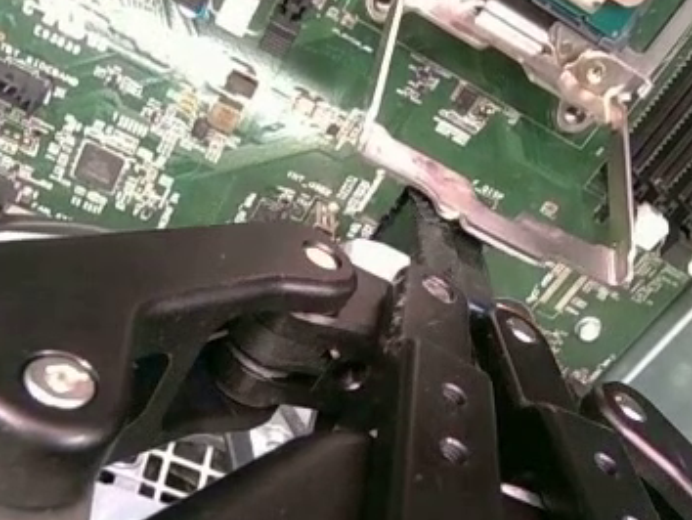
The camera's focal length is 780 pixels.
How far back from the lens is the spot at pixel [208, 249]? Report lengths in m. Approx. 0.102 metres
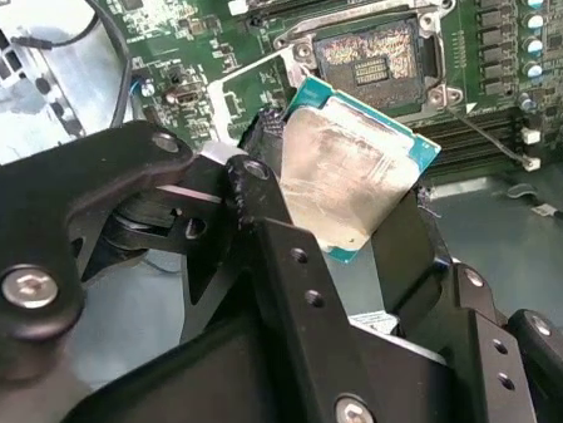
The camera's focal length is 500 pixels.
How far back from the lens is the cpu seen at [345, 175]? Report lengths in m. Approx. 0.146 metres
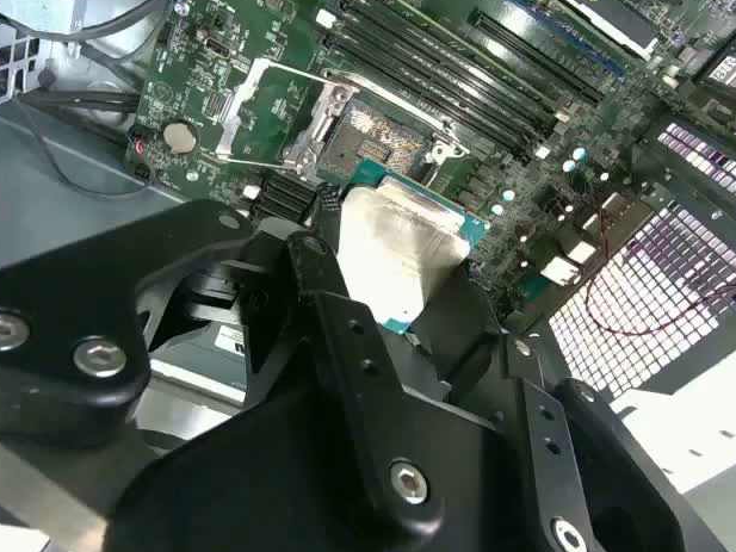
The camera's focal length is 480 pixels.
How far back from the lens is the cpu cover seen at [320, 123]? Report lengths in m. Approx. 0.288 metres
